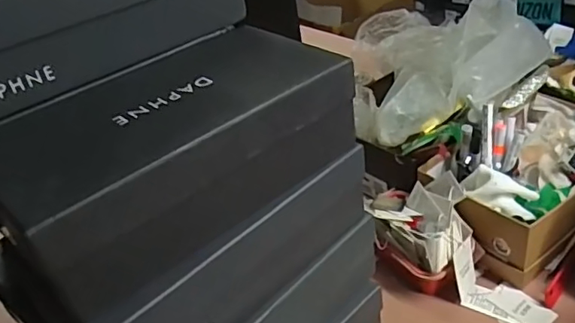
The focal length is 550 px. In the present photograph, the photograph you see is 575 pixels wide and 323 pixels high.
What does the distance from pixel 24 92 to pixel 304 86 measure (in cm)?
24.2

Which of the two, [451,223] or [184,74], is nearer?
[184,74]

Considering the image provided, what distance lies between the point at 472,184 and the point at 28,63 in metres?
0.553

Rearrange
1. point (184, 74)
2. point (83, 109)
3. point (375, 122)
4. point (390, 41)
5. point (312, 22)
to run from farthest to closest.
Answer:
point (312, 22) → point (390, 41) → point (375, 122) → point (184, 74) → point (83, 109)

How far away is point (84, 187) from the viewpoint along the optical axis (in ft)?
1.286

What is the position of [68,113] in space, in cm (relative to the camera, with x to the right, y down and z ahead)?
(-17.3, -3.8, 44.9)

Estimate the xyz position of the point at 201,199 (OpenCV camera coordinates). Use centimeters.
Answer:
(-6.7, 3.0, 43.6)

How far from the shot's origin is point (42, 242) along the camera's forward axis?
36.2cm

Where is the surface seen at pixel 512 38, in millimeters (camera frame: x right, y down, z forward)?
(350, -191, 825)

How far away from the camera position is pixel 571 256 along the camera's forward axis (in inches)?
27.48

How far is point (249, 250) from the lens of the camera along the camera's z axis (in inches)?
18.71

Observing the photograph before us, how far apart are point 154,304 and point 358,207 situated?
0.800 feet

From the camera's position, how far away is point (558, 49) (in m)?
1.027

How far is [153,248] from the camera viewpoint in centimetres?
42.0

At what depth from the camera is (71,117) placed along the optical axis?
0.446 m

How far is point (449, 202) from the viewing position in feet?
2.311

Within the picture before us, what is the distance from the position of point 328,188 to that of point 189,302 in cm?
16.7

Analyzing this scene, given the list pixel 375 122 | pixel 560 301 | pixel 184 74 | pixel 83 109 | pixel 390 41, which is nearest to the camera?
pixel 83 109

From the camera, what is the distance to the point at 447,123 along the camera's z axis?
0.819m

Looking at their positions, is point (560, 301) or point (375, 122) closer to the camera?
point (560, 301)

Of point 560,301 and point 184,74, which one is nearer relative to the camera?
point 184,74

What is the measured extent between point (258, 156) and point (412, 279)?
368mm

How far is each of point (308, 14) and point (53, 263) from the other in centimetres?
183.0
